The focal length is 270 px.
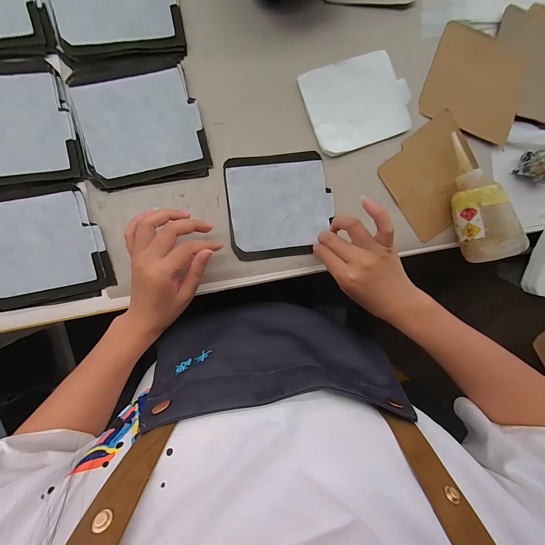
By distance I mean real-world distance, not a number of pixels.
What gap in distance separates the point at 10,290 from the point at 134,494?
0.290 m

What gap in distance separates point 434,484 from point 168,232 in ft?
1.017

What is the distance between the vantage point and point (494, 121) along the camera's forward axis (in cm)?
36.2

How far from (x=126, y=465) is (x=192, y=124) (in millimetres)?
342

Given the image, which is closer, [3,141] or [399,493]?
[399,493]

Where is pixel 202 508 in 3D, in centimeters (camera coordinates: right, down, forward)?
(-4.2, 14.3, 16.2)

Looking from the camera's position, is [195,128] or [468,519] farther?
[195,128]

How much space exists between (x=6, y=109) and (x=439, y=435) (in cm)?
55.3

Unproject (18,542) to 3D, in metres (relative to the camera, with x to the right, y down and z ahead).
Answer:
(-0.144, 0.153, 0.151)

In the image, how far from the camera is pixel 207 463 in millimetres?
182

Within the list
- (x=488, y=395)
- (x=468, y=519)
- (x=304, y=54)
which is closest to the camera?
(x=468, y=519)

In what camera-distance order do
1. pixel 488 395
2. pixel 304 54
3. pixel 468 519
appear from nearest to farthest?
pixel 468 519 → pixel 488 395 → pixel 304 54

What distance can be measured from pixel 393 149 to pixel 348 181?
7.5cm

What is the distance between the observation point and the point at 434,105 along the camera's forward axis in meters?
0.362

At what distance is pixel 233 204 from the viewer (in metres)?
0.344

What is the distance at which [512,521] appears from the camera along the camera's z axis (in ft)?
0.571

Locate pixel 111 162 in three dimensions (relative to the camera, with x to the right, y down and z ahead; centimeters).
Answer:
(-19.3, -13.1, 32.0)

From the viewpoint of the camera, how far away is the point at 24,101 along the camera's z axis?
0.305m

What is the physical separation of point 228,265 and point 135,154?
0.174m

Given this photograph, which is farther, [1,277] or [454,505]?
[1,277]

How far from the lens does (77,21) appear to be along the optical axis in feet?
0.998

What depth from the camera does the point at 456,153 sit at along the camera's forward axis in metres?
0.356

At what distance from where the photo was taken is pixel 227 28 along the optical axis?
1.094 feet
